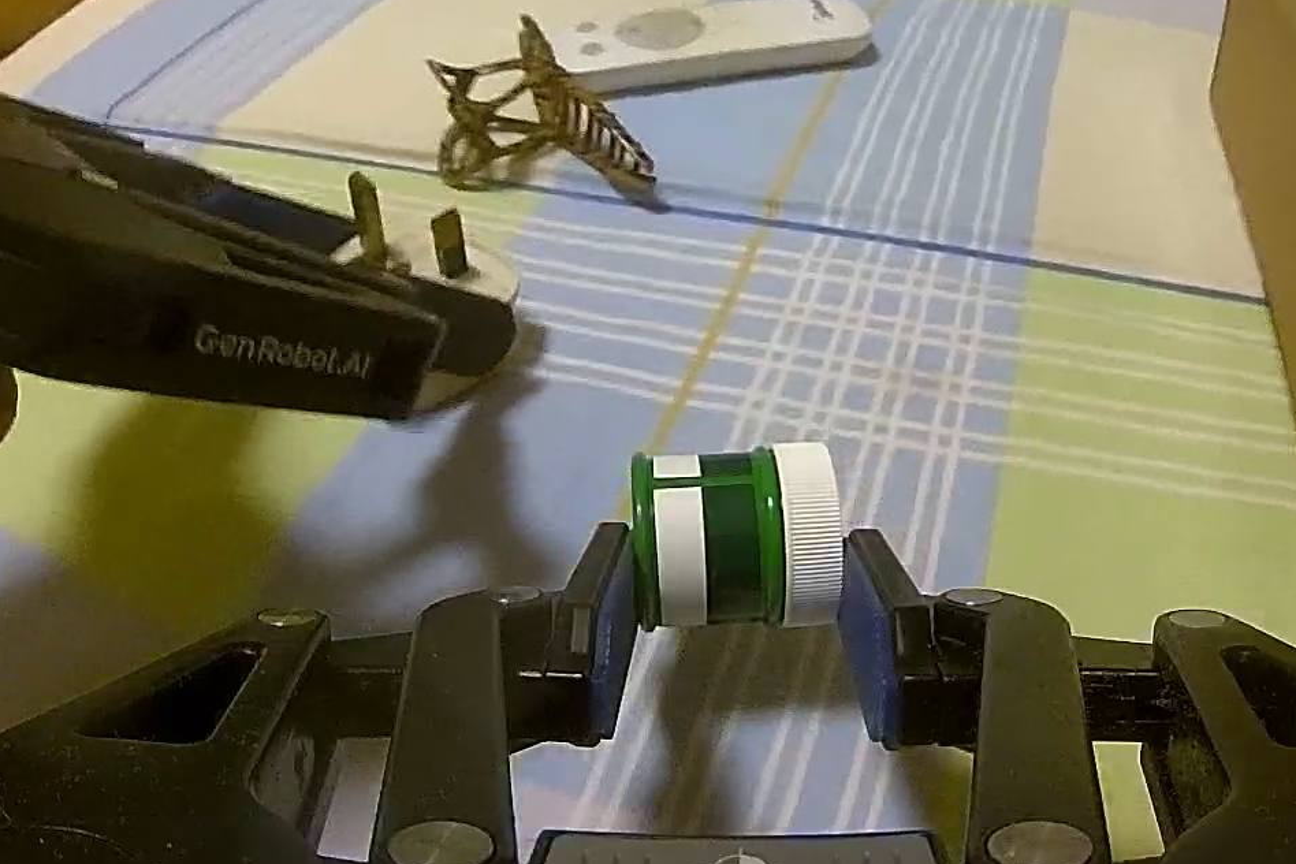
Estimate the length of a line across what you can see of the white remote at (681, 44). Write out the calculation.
Real size: about 11.2 cm
Edges: (558, 59), (870, 23)
Size in pixels = sqrt((870 - 558)^2 + (59 - 23)^2) = 314 px
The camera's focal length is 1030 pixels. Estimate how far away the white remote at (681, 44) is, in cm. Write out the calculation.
Distance = focal length * real size / size in pixels = 1030 * 11.2 / 314 = 36.7 cm
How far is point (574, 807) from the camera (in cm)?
16.2
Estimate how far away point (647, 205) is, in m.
0.301
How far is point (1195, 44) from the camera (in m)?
0.378
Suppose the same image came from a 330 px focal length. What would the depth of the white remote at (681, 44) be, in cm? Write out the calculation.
Distance = focal length * real size / size in pixels = 330 * 11.2 / 314 = 11.8 cm
